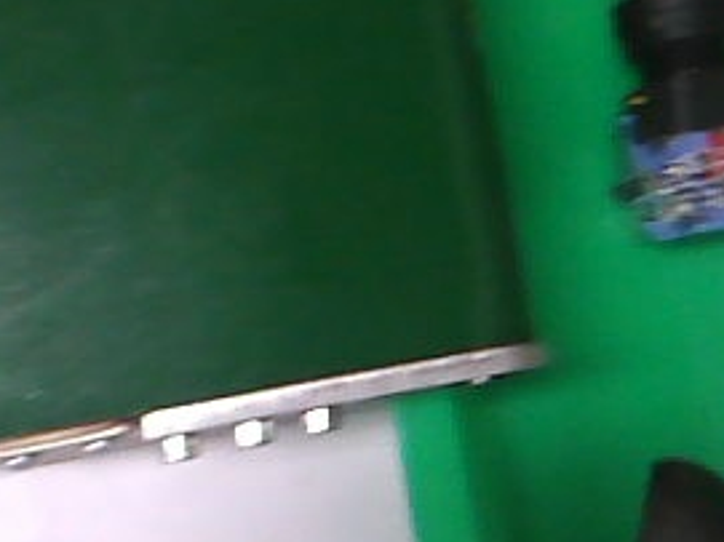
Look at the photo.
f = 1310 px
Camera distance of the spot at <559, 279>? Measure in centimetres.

33.2 cm

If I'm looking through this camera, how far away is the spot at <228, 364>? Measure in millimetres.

256 mm

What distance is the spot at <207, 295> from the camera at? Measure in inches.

10.2 in

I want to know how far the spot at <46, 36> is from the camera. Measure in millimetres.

263 mm

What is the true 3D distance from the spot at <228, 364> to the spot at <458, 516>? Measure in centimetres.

6.6 cm

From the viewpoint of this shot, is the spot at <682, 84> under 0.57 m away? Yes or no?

yes

